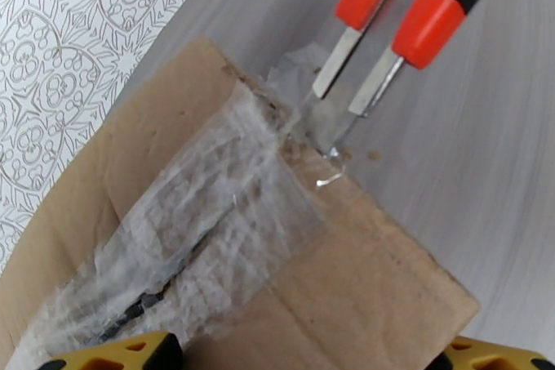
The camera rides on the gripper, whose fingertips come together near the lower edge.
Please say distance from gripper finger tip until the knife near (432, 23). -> 9.3 cm.
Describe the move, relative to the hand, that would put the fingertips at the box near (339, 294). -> 1.0 cm right, 2.6 cm up, 0.1 cm forward.
